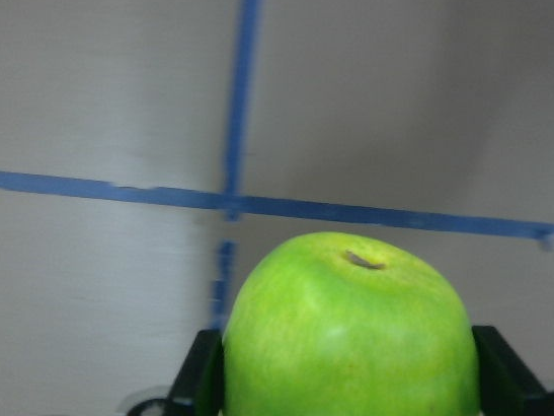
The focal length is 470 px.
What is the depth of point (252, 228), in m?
0.263
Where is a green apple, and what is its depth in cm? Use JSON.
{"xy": [346, 327], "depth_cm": 13.3}
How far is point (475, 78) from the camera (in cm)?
24.7
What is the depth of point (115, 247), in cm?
26.3
